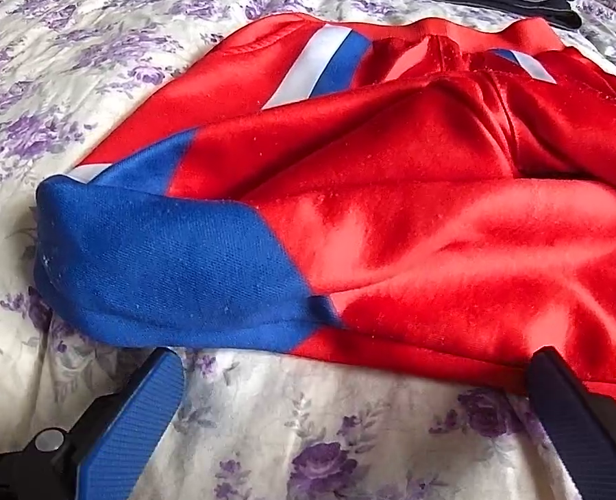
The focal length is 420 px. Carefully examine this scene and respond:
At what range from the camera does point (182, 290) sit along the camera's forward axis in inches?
3.80

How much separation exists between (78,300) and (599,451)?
0.417 ft

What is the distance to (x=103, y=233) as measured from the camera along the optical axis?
94 mm

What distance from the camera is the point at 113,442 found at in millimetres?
76

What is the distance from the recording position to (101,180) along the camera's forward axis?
0.106m

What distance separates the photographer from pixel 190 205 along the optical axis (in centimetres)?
9.7

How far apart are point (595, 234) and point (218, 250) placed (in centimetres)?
13.1

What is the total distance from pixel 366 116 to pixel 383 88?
1.1 cm

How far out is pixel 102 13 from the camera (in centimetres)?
30.6

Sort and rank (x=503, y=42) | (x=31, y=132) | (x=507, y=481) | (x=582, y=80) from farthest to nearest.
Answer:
(x=503, y=42) → (x=582, y=80) → (x=31, y=132) → (x=507, y=481)

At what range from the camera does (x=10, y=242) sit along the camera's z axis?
127 mm

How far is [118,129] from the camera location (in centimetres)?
15.9

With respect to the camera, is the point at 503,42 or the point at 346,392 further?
the point at 503,42

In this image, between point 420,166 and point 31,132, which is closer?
point 420,166

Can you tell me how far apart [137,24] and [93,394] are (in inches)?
10.46

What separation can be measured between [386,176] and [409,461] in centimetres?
7.6

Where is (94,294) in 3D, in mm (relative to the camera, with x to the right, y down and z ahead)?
(-54, 11, 96)

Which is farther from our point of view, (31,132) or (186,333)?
(31,132)

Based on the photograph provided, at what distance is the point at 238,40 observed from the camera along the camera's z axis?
219 mm

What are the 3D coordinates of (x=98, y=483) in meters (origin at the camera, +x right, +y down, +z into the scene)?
(-0.043, 0.046, 0.067)

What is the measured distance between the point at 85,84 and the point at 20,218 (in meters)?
0.097

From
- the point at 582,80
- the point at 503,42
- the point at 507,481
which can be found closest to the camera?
the point at 507,481

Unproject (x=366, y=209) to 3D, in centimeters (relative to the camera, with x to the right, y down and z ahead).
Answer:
(1.5, -1.0, 10.6)
